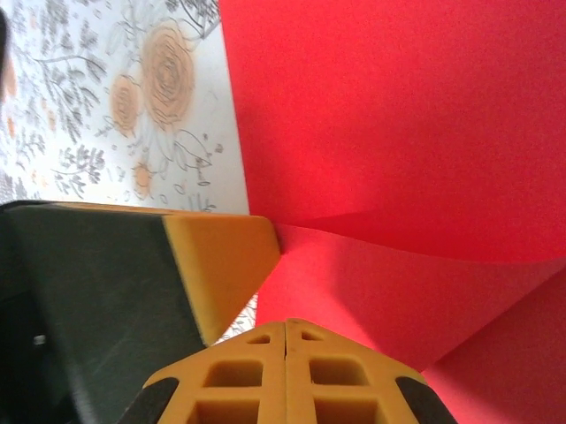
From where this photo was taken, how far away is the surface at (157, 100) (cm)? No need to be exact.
Roughly 15 centimetres.

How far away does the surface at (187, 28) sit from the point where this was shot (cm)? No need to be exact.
Roughly 13 centimetres.

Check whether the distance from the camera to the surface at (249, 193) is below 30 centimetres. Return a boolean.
True

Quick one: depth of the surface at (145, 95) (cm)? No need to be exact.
Roughly 16 centimetres.

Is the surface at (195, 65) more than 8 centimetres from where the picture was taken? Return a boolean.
True

